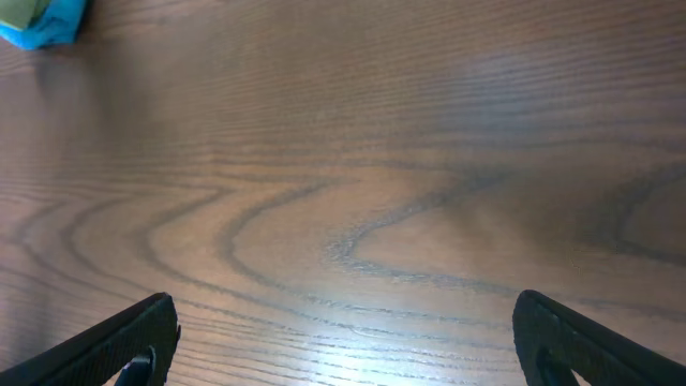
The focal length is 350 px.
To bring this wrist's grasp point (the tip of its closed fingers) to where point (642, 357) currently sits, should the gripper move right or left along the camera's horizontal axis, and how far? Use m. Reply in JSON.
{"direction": "right", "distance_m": 0.053}

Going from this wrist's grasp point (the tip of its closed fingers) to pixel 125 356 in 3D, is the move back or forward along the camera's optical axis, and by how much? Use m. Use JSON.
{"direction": "back", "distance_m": 0.021}

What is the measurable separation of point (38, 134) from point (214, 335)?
35.7 cm

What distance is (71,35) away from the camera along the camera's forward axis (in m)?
0.415

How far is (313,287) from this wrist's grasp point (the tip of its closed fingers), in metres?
0.134

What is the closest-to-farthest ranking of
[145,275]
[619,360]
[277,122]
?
[619,360] < [277,122] < [145,275]

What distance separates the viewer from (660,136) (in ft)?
0.543

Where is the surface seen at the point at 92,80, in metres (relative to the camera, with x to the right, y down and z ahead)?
(-0.275, -0.123, 0.383)

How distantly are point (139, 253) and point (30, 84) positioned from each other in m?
0.327

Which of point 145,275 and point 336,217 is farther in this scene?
point 145,275

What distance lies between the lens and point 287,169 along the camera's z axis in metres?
0.251

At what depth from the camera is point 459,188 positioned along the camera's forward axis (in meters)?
0.199

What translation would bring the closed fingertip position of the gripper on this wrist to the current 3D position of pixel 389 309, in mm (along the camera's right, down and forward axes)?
(29, 34, 108)

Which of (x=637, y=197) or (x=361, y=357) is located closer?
(x=637, y=197)

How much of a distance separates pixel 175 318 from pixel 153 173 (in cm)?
25.1

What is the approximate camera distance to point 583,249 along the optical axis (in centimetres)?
17.0

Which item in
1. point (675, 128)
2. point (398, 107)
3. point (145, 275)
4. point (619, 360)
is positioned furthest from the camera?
point (145, 275)

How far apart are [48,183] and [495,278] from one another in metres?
0.451

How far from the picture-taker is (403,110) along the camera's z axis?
22.3 cm

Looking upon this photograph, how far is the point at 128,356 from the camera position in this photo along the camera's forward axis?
7.5cm

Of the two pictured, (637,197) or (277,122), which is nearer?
(637,197)

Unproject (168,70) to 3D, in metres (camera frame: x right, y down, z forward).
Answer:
(-0.164, -0.116, 0.331)

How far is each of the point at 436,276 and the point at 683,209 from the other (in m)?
0.116

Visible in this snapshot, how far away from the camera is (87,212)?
1.113 ft

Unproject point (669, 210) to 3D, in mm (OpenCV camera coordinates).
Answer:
(152, 9, 159)

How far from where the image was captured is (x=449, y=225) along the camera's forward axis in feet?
0.649

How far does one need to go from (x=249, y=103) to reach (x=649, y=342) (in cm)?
28.1
